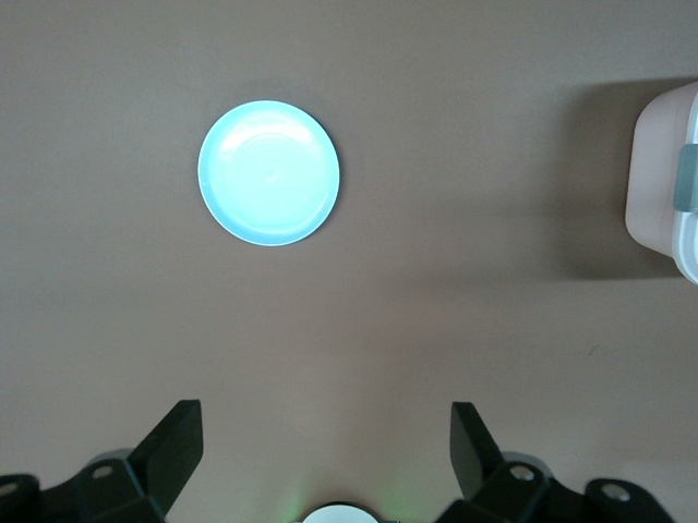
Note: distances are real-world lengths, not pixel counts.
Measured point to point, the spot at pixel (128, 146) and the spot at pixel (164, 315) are 24cm apart.
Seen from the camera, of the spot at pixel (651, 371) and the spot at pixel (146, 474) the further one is the spot at pixel (651, 371).
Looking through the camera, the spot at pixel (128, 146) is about 56cm away.
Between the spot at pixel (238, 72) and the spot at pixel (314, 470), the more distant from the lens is the spot at pixel (314, 470).
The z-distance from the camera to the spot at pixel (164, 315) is 62cm.
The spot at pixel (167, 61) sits 53cm from the camera.
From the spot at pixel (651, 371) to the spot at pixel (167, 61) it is 80cm.
